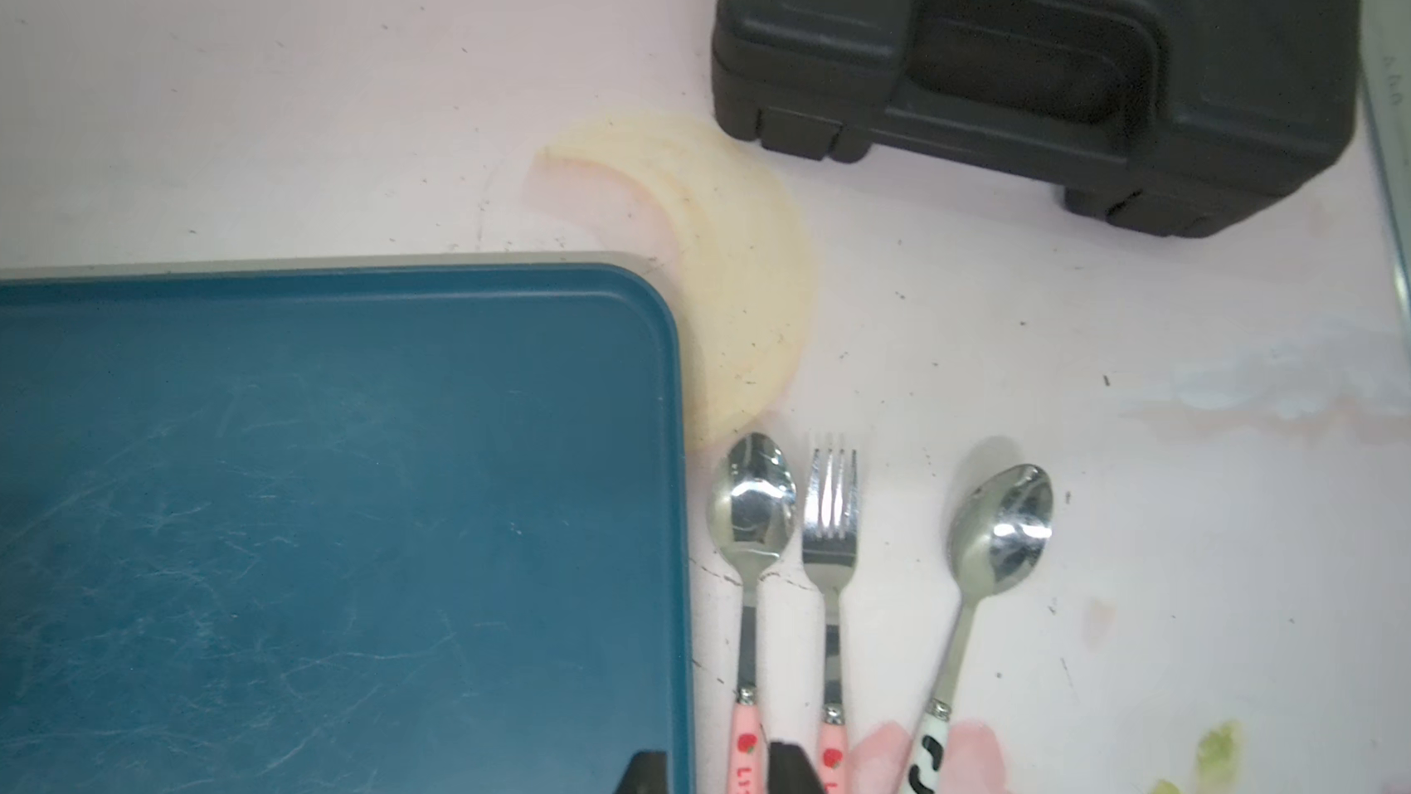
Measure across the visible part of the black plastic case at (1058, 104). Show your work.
Physical size ≈ 24.1 cm
Endpoints: (714, 104), (1354, 104)
Apparent size = 1354 - 714 = 640 px
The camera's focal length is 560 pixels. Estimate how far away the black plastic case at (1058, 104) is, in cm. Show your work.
Distance from the camera = focal length · physical size / apparent size = 560 · 24.1 / 640 = 21.1 cm
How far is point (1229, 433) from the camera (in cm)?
25.1
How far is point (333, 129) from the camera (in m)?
0.26
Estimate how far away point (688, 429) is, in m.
0.24
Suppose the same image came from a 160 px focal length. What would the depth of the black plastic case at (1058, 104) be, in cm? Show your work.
Distance from the camera = focal length · physical size / apparent size = 160 · 24.1 / 640 = 6.0 cm
